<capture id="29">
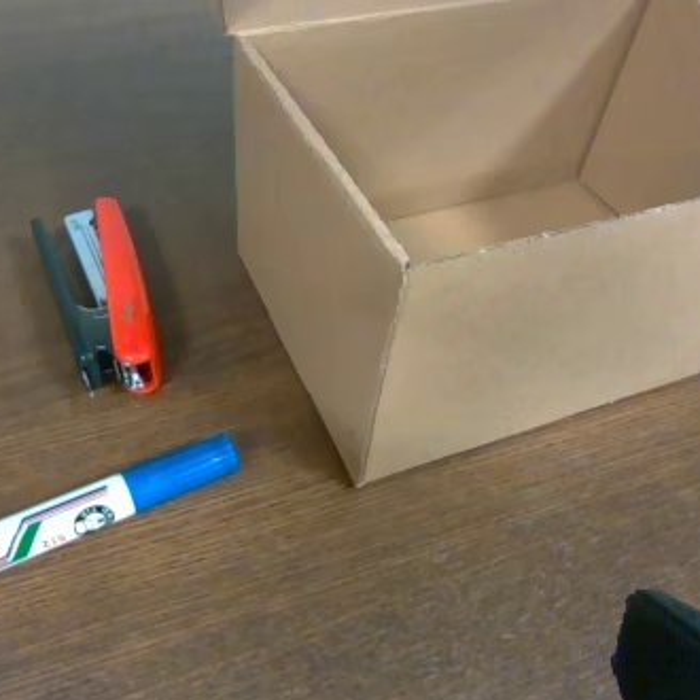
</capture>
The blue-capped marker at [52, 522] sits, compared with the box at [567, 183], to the left in the photo.
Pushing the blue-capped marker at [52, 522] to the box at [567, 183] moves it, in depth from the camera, farther
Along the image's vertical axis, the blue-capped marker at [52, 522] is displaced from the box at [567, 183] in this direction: down.
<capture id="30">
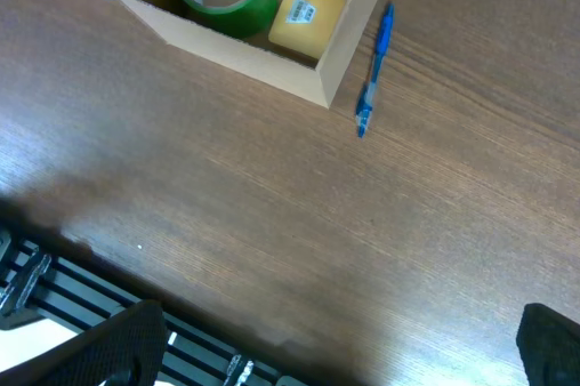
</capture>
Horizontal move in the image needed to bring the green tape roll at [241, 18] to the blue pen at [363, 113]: right.
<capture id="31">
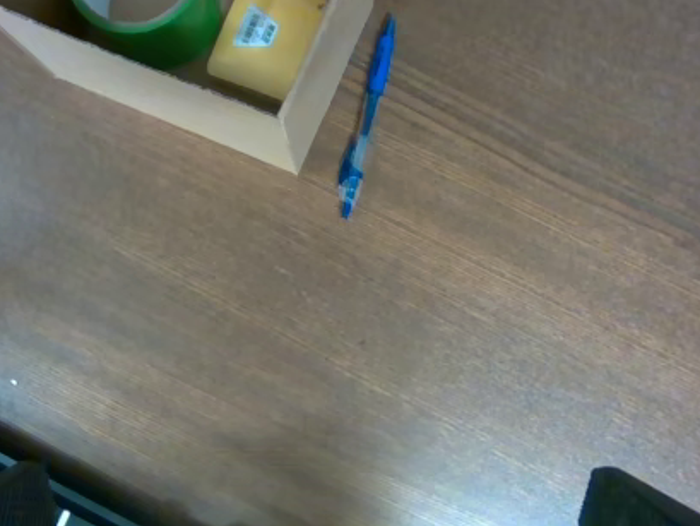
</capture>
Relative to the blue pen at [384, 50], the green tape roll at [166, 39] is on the left in the image.
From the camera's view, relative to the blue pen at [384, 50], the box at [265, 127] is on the left.
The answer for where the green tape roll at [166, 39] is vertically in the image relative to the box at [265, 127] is up.
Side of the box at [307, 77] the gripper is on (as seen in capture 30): right
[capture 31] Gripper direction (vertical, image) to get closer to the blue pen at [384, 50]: up.
